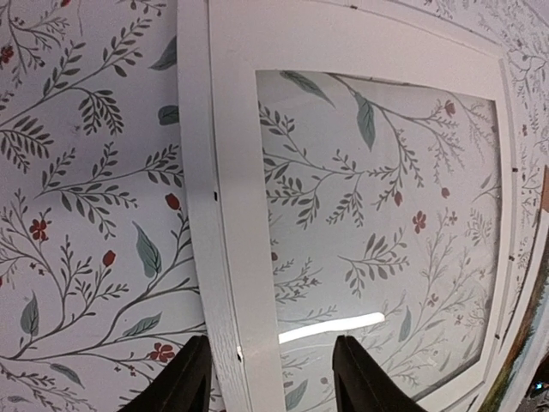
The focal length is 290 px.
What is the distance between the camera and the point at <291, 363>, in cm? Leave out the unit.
18.7
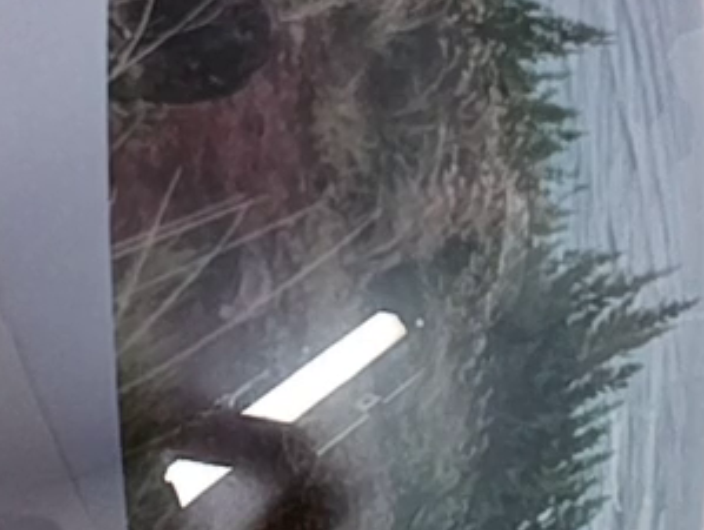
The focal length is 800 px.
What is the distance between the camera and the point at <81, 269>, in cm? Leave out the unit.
9.7
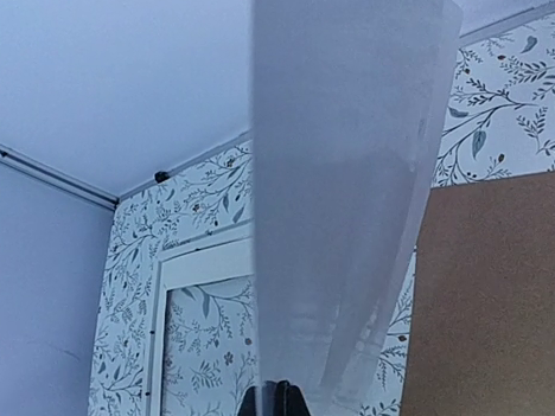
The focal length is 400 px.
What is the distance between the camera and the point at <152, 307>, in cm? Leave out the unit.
63.2
